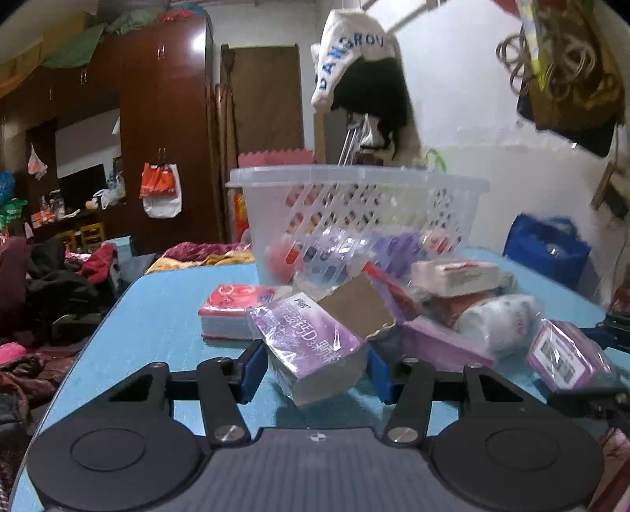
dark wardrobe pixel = (165,130)
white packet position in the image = (456,275)
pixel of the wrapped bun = not visible
